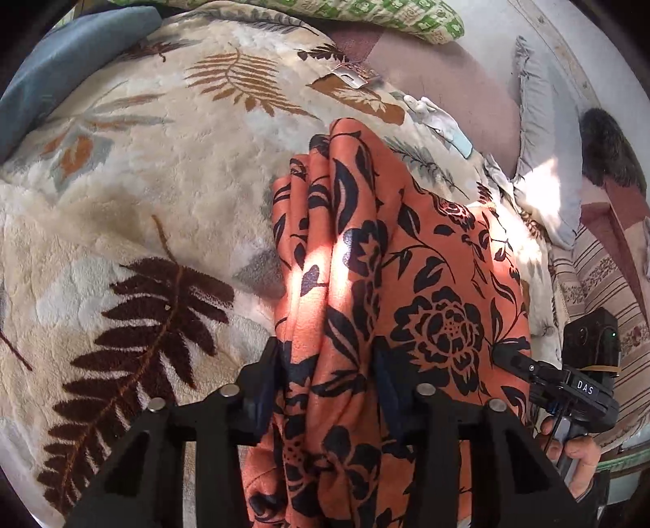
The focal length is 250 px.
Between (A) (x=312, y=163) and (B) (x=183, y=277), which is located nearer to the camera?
(B) (x=183, y=277)

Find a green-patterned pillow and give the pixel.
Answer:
(365,16)

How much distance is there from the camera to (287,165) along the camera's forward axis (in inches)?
7.04

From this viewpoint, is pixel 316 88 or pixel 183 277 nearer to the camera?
pixel 183 277

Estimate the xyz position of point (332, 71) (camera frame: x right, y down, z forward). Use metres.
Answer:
(0.012, -0.315, 0.280)

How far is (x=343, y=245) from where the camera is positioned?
102 millimetres

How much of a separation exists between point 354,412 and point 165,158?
0.602 feet

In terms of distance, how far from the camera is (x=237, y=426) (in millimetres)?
65

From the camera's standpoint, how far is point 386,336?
11.3 cm

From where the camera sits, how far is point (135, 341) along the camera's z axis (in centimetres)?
9.0

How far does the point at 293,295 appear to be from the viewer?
10.8 cm

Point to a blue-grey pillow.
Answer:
(61, 68)

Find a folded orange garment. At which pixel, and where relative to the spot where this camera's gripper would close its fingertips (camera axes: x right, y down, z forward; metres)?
[406, 284], offset (0.044, -0.032, -0.003)

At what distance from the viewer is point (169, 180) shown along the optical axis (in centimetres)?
12.7

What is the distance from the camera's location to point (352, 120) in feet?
0.419

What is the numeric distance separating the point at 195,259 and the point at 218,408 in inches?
3.32

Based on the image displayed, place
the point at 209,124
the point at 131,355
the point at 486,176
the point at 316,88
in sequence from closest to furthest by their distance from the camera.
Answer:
the point at 131,355 < the point at 209,124 < the point at 316,88 < the point at 486,176

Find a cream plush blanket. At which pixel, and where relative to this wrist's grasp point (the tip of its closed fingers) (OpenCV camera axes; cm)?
[170,195], offset (-9.3, -8.6, -0.6)

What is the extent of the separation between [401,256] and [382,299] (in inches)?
1.20

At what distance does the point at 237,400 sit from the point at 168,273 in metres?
0.073

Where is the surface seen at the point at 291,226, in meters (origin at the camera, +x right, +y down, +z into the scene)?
(-0.017, -0.028, 0.127)

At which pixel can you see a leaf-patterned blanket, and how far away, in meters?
[154,211], 0.116 meters
